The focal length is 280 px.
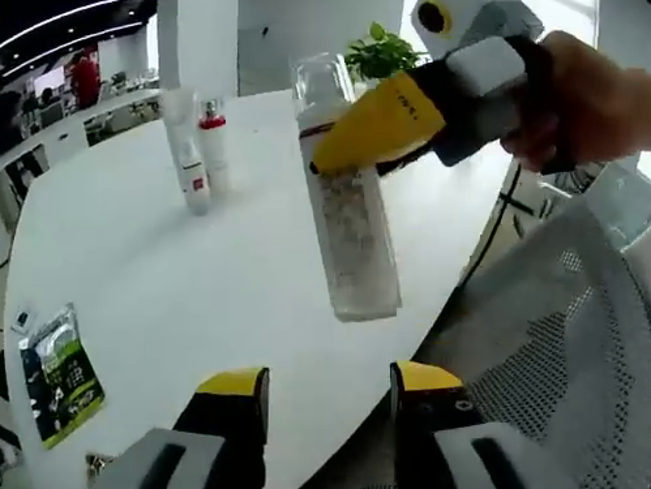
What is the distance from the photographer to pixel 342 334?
9.62 inches

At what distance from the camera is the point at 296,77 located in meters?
0.110

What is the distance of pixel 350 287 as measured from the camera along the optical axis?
0.107 metres

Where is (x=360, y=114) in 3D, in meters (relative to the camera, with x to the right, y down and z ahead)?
(0.012, -0.045, 0.086)

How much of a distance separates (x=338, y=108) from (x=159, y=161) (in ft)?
2.007

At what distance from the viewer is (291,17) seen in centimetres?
229.7

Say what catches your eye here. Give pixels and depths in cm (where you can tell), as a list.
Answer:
- red-capped bottle [213, 146]: 36.2 cm
- white table [157, 277]: 28.3 cm
- green sachet [59, 368]
- tall pump bottle [348, 218]: 10.4 cm
- white tube [185, 153]: 32.6 cm
- mesh chair [548, 355]

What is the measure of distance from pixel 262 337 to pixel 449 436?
0.677 feet

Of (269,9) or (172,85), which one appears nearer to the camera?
(172,85)

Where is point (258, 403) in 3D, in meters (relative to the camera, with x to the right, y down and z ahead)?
(-0.022, 0.052, 0.077)

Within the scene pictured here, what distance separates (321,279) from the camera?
0.974ft

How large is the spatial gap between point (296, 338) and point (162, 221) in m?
0.284

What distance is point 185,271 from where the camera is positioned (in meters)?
0.292

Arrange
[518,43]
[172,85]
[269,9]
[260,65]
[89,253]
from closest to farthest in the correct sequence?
[518,43]
[89,253]
[172,85]
[269,9]
[260,65]

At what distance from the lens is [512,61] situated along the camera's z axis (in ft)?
0.235

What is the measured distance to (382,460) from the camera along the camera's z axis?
15.5cm

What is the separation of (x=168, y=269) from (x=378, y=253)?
11.16 inches

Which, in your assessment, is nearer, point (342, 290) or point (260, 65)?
point (342, 290)
